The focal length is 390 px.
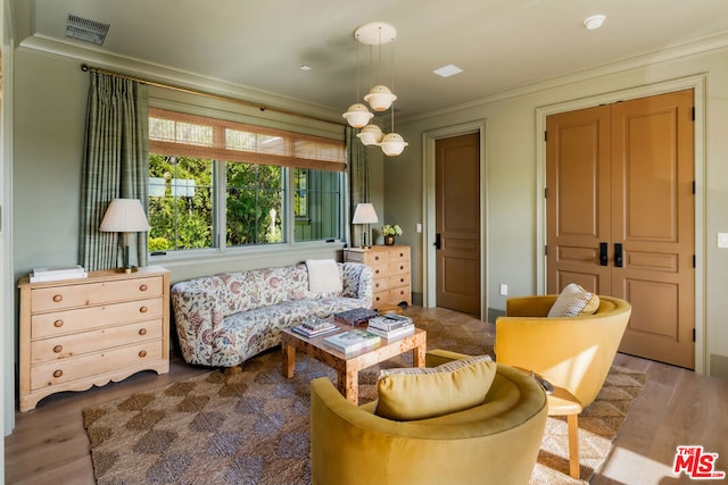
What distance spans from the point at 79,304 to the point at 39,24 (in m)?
1.98

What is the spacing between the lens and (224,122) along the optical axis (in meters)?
3.96

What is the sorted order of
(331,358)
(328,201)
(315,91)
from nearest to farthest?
(331,358)
(315,91)
(328,201)

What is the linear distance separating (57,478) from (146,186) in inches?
89.2

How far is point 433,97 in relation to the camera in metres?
4.43

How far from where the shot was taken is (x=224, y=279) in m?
3.68

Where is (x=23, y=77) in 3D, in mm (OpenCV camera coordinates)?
(-2573, -1246, 2908)

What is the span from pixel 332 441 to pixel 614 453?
1.76 meters

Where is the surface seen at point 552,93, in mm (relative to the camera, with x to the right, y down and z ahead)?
(1915, -1515, 3916)

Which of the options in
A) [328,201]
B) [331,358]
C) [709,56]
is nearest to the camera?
[331,358]

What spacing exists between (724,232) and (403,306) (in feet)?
11.0

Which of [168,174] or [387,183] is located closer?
[168,174]

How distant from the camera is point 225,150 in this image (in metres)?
3.96

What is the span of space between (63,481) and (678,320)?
173 inches

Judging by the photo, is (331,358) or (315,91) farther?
(315,91)

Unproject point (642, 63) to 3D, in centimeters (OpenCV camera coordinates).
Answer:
(241, -156, 334)

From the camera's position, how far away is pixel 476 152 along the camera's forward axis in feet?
15.5

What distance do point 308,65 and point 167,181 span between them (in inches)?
68.4

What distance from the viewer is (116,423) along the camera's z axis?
93.0 inches

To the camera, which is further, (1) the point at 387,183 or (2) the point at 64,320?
(1) the point at 387,183

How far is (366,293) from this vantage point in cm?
429

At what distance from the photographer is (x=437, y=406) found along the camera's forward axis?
1.22 meters

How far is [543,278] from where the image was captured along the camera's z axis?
4066mm
